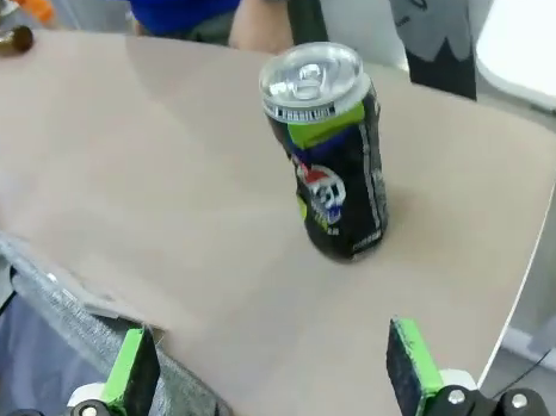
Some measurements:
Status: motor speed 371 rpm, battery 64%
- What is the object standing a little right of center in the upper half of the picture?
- It is a dark soda can with a silver top.
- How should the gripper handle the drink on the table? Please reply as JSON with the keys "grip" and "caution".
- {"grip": "close gently around the middle of the sides", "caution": "keep it upright and avoid squeezing hard enough to dent it"}
- how about the counter at (153, 188), is it farther than 80 cm from the camera
- No.
- How far are the counter at (153, 188) and the spot at pixel (204, 234) from each other in cm?
- Around 8 cm.
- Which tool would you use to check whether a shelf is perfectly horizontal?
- A spirit level
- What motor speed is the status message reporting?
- 371 rpm
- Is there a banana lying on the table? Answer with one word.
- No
- What's the depth to the spot at pixel (488, 273) in cm?
- Around 26 cm.
- Going by depth from the camera, is the spot at pixel (68, 224) the nearer one relative to the spot at pixel (476, 122)?
- No.
